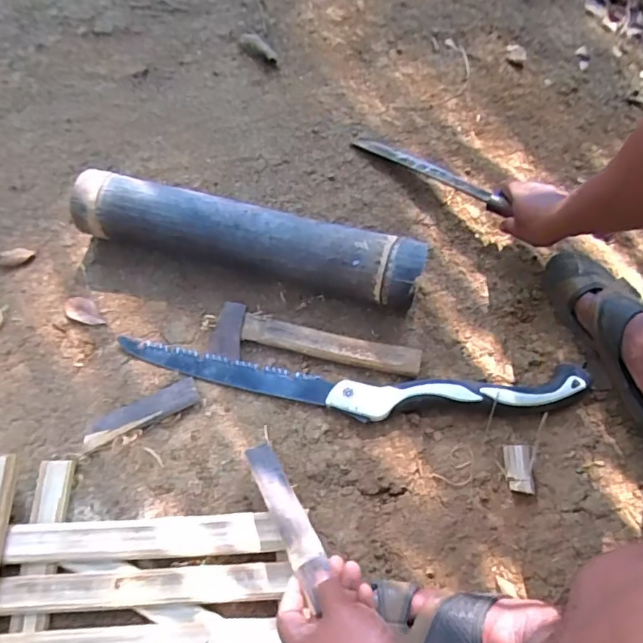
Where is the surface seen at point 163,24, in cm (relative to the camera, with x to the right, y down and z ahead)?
(-31.3, -58.9, 103.1)

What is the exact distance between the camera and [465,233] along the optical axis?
0.794 m

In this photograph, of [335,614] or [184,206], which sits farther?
[184,206]

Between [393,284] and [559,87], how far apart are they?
60.3 centimetres

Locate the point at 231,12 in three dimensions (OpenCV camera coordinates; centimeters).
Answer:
(-18.3, -62.8, 105.9)

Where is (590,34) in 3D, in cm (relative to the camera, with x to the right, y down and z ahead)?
(57.6, -61.5, 111.0)

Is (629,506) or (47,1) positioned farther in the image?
(47,1)

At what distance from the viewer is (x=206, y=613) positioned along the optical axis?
0.535 meters

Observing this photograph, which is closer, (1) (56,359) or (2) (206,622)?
(2) (206,622)

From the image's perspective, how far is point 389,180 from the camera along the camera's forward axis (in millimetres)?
836

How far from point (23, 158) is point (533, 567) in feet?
3.052

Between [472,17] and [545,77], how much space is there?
0.715 feet

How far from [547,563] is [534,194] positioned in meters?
0.447

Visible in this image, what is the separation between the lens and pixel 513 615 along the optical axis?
49.4 cm

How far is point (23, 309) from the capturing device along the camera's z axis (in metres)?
0.709

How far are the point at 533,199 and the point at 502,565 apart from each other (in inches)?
17.55

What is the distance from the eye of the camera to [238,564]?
0.559 m

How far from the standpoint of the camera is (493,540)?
604 mm

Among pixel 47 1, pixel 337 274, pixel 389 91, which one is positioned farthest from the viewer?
pixel 47 1

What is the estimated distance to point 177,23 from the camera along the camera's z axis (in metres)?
1.028

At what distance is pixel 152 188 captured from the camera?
2.313 ft

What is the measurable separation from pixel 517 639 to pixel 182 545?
0.345m

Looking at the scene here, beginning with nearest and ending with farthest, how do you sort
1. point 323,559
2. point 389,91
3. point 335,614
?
1. point 335,614
2. point 323,559
3. point 389,91
